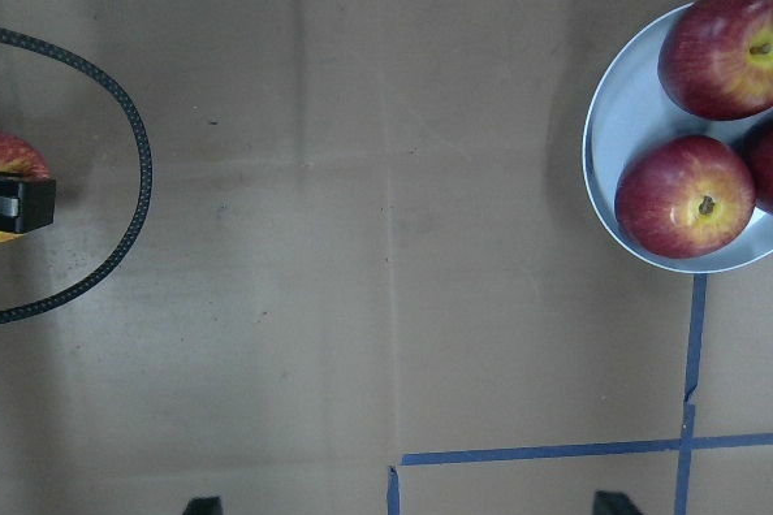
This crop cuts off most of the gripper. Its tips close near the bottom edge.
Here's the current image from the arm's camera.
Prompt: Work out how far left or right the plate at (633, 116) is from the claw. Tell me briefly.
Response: Approximately 0.175 m right.

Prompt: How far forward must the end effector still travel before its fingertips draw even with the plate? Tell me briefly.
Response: 0.277 m in the pointing direction.

